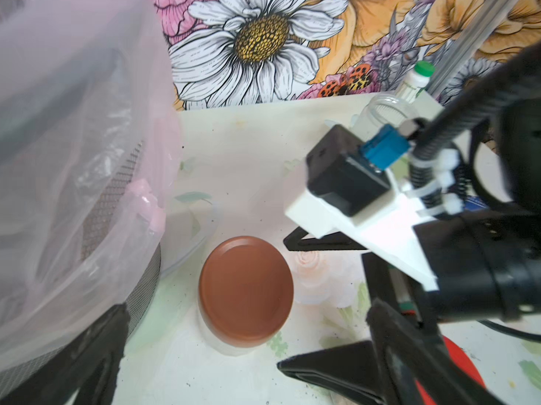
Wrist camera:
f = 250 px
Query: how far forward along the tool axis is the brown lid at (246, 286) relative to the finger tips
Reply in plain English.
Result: 8 cm ahead.
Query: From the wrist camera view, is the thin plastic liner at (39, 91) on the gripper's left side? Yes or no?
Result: yes
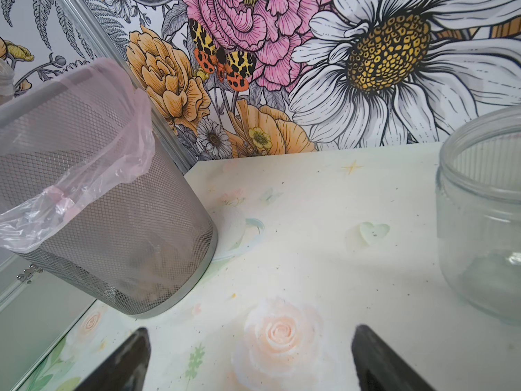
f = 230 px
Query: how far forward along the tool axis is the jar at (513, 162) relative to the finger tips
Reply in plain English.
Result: 8 cm ahead.
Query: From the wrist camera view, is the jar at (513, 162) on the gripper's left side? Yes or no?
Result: no
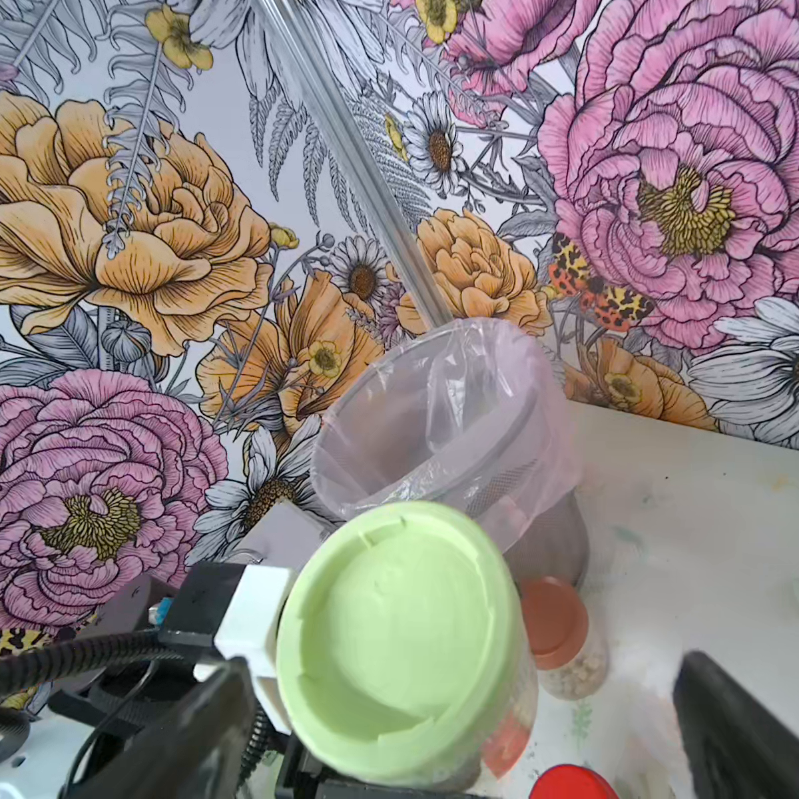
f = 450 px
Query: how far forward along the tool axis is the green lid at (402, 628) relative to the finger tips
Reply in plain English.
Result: 4 cm ahead.
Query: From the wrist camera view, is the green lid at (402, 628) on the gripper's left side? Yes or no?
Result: yes
